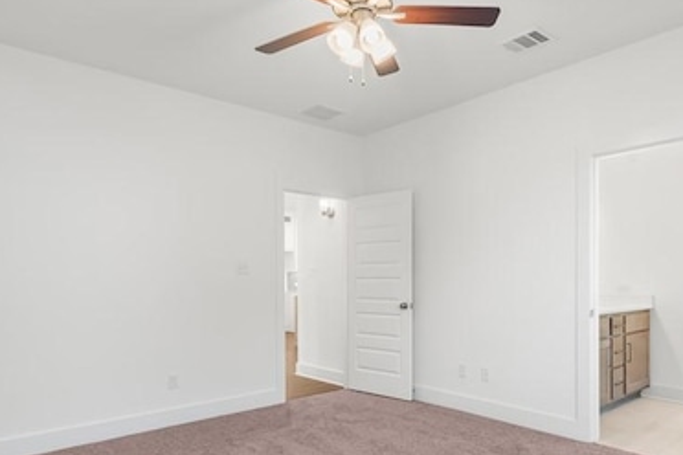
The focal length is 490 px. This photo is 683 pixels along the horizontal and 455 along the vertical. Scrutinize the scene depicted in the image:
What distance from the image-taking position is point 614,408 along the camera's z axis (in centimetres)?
450

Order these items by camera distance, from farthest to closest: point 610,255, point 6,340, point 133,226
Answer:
point 610,255 → point 133,226 → point 6,340

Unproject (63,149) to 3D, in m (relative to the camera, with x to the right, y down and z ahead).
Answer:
(-2.10, -0.56, 3.99)

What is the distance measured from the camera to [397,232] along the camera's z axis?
5.22 m

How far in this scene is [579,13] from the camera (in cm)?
324

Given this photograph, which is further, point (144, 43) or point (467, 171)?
point (467, 171)

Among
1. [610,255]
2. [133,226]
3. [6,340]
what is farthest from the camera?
[610,255]

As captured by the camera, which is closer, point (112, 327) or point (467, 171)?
point (112, 327)

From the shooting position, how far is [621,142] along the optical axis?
3613mm

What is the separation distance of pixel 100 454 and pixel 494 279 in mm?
3477

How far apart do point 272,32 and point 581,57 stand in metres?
2.32

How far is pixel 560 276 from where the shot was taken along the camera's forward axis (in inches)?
152

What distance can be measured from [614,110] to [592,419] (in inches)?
92.0

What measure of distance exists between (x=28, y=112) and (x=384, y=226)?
3221mm

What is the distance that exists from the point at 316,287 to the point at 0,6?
4.20 meters

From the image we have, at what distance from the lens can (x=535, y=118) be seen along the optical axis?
13.8ft

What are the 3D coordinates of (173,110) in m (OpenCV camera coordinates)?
(-1.45, -0.98, 4.57)

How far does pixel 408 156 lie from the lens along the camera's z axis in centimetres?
537

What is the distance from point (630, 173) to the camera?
5.37 metres

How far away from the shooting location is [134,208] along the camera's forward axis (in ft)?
14.0

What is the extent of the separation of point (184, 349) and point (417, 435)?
2.18 m

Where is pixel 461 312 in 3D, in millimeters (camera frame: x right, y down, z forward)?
(1180, 844, 4638)
